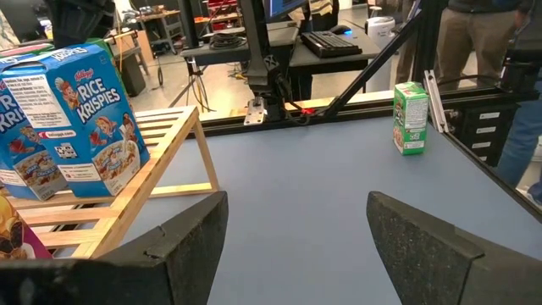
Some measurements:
Does the gap between the lens and the surface at (201,55) exceed 800 millimeters?
Answer: yep
Does the gap between the lens and the surface at (190,54) exceed 2000 millimeters?
Answer: nope
Does the gap between the lens and the surface at (312,104) exceed 1000 millimeters?
Answer: nope
Does the gap between the lens and the surface at (181,53) exceed 600 millimeters?
Answer: yep
Does the gap between the lens and the surface at (74,18) exceed 600 millimeters?
Answer: nope
Does the gap between the lens and the surface at (280,280) exceed 100 millimeters?
Answer: yep
